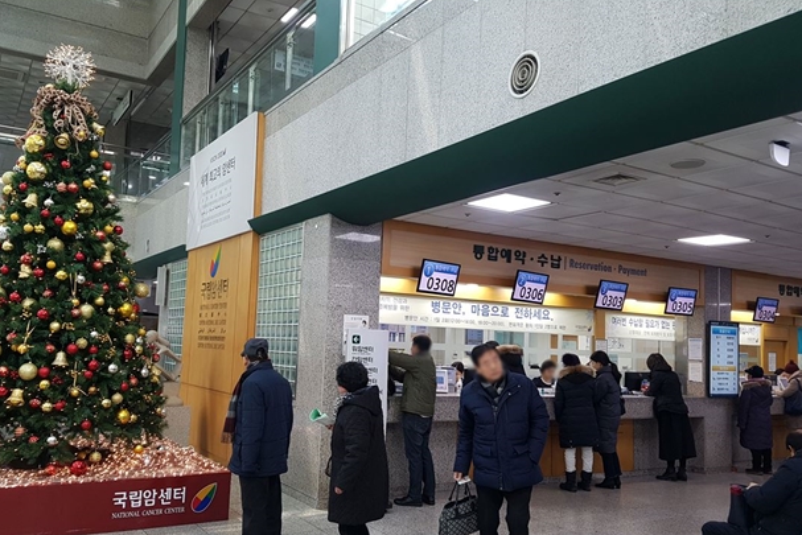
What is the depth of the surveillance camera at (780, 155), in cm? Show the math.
Opposite edges: (779, 140), (779, 166)
True span ≈ 16.6 cm
Span in pixels = 166 - 140 = 26 px
Focal length ≈ 700 px
Depth = focal length * true span / span in pixels = 700 * 16.6 / 26 = 446.9 cm
